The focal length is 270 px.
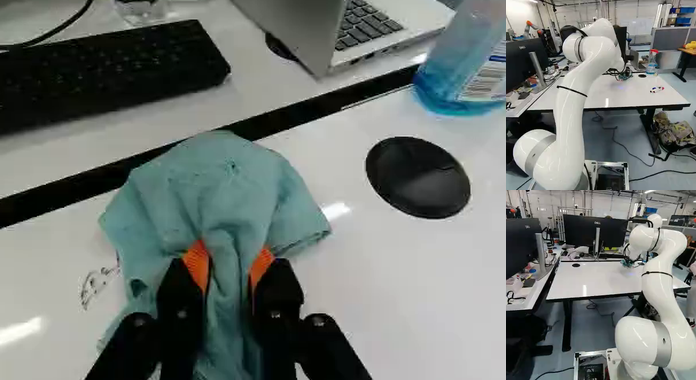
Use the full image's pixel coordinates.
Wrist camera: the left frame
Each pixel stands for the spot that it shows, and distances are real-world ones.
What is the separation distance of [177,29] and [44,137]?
0.626ft

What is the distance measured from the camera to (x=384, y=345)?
187 mm

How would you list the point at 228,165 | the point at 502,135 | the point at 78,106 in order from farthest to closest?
the point at 502,135
the point at 78,106
the point at 228,165

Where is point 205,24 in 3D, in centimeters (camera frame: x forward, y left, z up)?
(36.3, 6.3, 21.5)

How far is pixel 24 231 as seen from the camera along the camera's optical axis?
20.6 centimetres

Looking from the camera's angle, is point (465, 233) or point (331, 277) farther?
point (465, 233)

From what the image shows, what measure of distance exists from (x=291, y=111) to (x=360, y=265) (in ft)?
0.553

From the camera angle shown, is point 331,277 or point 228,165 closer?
point 228,165

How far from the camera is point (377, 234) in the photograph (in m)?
0.230

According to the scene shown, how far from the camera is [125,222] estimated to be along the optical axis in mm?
175

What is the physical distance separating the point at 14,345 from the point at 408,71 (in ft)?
1.498

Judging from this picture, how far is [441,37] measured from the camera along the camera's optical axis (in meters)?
0.280

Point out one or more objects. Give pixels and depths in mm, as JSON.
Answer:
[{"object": "black keyboard", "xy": [34, 80], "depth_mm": 252}, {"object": "soft green cloth towel", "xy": [216, 195], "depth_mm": 141}, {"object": "flat black disc", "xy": [419, 177], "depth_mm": 262}]

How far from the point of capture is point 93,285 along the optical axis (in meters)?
0.188

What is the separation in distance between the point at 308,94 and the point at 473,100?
15.6 cm

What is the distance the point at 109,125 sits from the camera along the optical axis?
10.38 inches

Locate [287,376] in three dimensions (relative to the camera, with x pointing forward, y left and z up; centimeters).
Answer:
(9.8, -1.2, -6.8)

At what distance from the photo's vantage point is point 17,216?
0.221 m
